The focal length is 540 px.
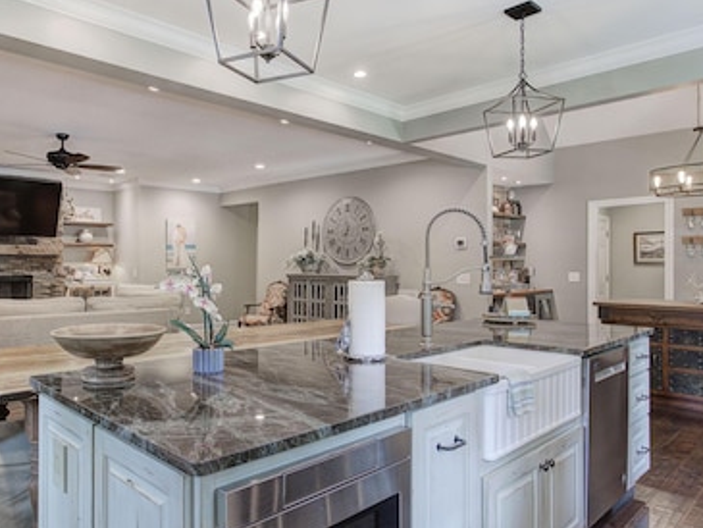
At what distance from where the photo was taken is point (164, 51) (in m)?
3.27

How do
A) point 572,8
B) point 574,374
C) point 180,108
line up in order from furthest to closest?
1. point 180,108
2. point 572,8
3. point 574,374

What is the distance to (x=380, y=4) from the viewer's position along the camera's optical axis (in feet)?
10.3

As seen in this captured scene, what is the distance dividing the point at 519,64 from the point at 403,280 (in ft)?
11.1

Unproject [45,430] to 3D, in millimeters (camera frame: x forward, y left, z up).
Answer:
(1634, 996, -540)

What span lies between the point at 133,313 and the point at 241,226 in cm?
572

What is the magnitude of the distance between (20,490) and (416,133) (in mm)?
4231

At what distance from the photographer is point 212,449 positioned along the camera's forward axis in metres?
1.10

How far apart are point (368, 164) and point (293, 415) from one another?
20.6 ft

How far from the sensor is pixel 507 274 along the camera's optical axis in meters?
8.46

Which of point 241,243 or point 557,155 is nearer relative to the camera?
point 557,155

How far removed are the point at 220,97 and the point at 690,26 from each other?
9.84 ft

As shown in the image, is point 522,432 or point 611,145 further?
point 611,145

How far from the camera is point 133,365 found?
2046mm

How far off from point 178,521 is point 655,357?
17.2 feet

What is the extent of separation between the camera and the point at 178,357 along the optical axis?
2312 millimetres

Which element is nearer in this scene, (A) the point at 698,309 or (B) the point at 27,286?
(A) the point at 698,309

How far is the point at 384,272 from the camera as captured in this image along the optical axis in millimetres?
7140

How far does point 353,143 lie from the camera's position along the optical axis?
21.4 ft

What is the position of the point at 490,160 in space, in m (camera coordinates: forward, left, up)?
(6.58, -1.55, 1.19)

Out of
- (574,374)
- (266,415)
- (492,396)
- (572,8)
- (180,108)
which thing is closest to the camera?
(266,415)

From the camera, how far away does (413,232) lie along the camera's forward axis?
707 cm

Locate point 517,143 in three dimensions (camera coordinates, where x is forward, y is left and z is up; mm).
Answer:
(3395, -952, 715)
